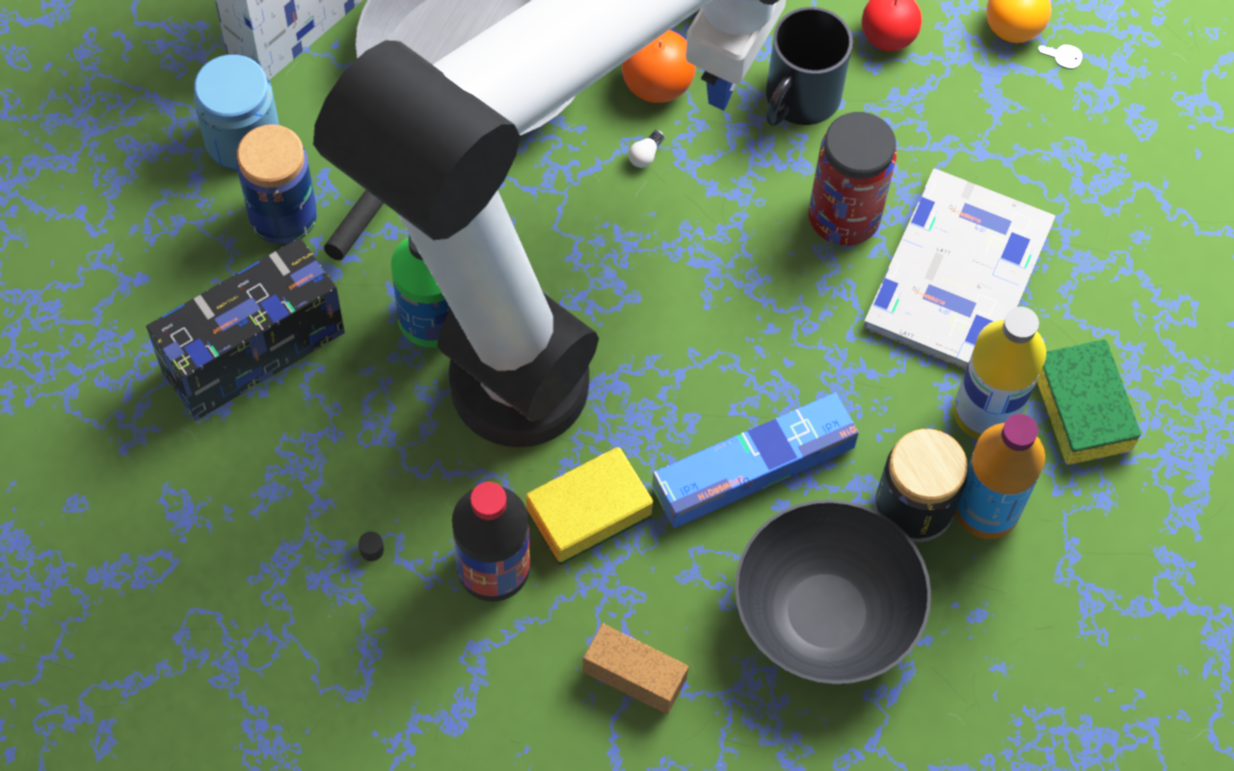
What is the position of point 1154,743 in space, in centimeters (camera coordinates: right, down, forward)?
(48.3, 32.2, 213.1)

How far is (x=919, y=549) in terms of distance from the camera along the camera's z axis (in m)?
2.206

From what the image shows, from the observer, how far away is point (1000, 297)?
7.557 feet

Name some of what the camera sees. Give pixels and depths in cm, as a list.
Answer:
- box [247,328]: 218.3 cm
- key [1063,56]: 244.0 cm

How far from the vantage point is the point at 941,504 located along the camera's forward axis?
6.994 feet

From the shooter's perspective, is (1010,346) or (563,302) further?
(563,302)

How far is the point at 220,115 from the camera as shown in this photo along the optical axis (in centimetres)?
227.3

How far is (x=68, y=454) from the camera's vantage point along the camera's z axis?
87.72 inches

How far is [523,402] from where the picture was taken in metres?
2.145

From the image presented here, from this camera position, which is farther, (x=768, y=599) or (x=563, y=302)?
(x=563, y=302)

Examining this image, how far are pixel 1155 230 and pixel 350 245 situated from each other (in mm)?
795

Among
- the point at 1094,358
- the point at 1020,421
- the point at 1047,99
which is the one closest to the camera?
the point at 1020,421

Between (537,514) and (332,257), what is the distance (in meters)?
0.323

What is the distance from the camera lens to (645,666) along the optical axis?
211.0cm

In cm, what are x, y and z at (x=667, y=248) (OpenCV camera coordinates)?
(5.0, -13.5, 233.7)

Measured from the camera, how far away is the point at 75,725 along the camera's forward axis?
6.941ft

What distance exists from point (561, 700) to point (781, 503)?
28.1 cm

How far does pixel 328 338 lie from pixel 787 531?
18.87 inches
